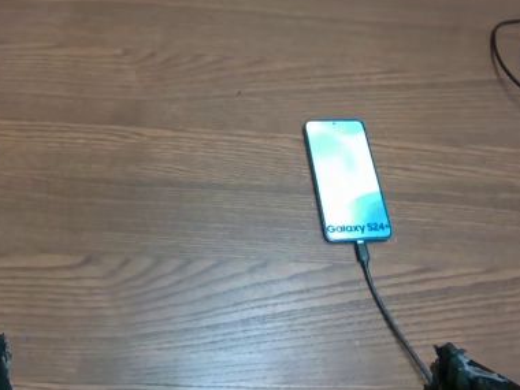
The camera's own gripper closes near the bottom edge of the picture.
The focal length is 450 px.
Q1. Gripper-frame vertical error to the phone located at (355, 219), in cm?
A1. down: 14.6 cm

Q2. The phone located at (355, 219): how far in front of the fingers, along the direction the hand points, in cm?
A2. 36.6 cm

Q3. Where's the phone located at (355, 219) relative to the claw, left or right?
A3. right

